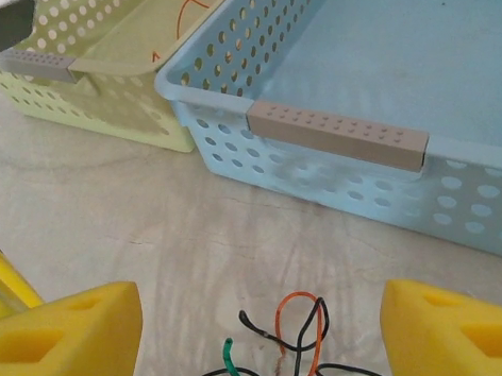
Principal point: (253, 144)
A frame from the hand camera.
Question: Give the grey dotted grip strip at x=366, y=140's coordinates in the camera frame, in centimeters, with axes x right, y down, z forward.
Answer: (4.6, -0.2, 17.0)

